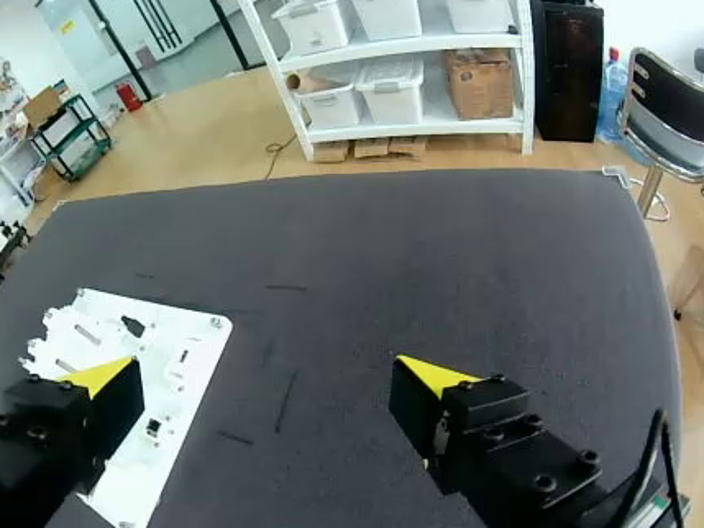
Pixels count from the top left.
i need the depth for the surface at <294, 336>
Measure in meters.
Its depth is about 0.321 m.
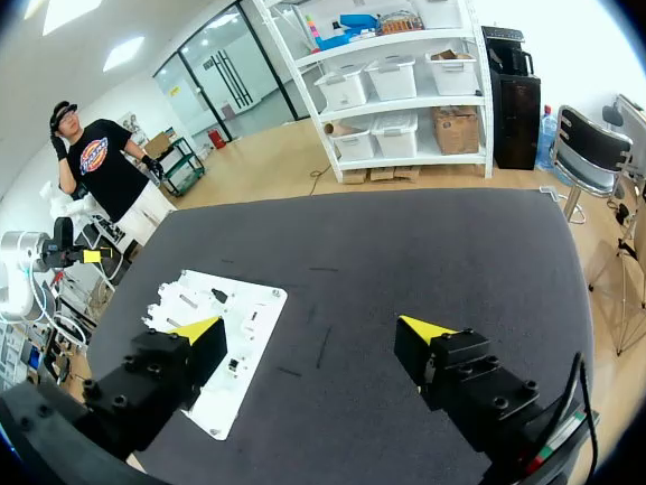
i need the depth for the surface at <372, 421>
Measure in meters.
Its depth is about 0.199 m.
